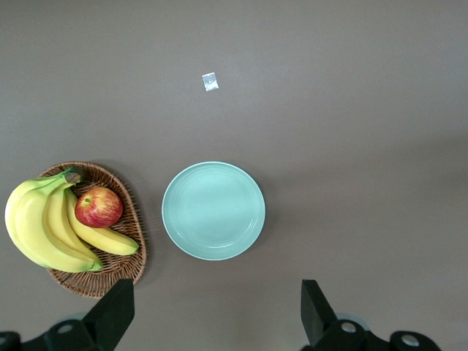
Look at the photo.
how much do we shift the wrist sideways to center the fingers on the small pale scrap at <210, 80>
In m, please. left 0.038
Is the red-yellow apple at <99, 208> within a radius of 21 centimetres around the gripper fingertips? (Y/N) N.
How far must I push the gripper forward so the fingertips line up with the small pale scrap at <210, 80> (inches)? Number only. 14.8
